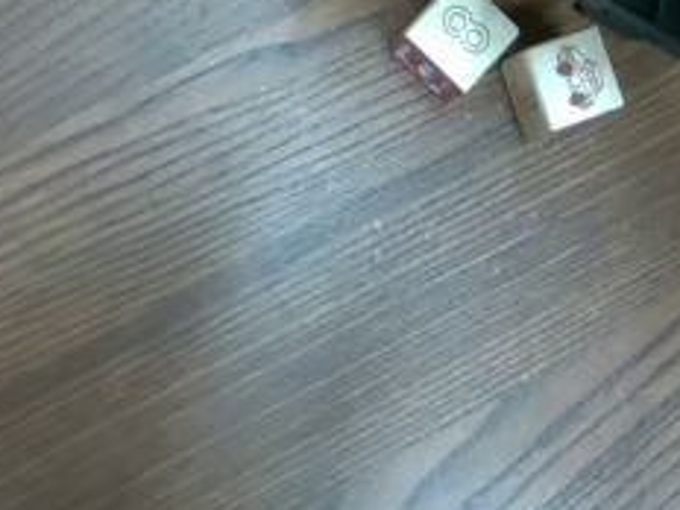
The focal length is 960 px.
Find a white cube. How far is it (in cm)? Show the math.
Location: (561, 80)
Edges: (514, 102), (612, 64)
Apparent span = sqrt((612 - 514)**2 + (102 - 64)**2) = 105 px
True span ~ 3.7 cm
Distance from the camera = focal length * true span / apparent span = 960 * 3.7 / 105 = 33.8 cm
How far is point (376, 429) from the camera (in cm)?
35.0
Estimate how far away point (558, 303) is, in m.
0.36
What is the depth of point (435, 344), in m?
0.35
